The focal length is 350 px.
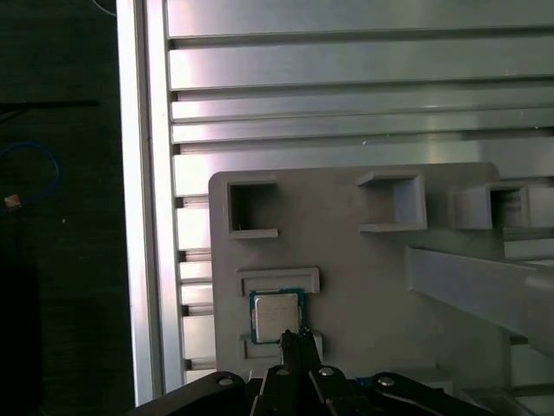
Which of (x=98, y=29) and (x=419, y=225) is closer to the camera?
(x=419, y=225)

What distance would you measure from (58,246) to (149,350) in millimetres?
1029

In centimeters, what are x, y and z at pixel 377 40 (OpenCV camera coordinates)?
(7.9, -13.2, 27.0)

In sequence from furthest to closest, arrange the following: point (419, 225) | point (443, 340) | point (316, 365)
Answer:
point (443, 340)
point (419, 225)
point (316, 365)

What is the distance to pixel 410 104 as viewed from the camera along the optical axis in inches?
10.40

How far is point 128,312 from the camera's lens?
3.533 ft

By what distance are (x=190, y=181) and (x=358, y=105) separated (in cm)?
13.9

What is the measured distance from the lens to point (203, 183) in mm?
256

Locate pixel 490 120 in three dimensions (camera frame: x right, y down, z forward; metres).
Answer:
(0.167, -0.068, 0.266)

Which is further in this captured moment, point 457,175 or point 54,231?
point 54,231

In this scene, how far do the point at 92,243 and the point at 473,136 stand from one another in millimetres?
1118

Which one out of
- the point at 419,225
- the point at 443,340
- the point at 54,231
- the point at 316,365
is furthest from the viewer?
the point at 54,231

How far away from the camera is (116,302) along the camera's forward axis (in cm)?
107.8

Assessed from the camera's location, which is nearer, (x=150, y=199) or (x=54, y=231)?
(x=150, y=199)

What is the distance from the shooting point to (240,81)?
0.260m

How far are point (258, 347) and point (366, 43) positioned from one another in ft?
0.784

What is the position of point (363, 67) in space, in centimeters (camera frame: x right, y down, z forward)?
(6.6, -10.8, 26.3)

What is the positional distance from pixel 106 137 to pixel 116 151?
5.9 cm

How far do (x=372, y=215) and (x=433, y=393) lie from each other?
16.4cm

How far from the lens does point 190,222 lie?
0.255m

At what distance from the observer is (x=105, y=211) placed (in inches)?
43.05

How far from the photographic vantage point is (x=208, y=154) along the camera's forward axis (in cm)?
25.7

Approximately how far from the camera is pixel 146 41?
262 mm
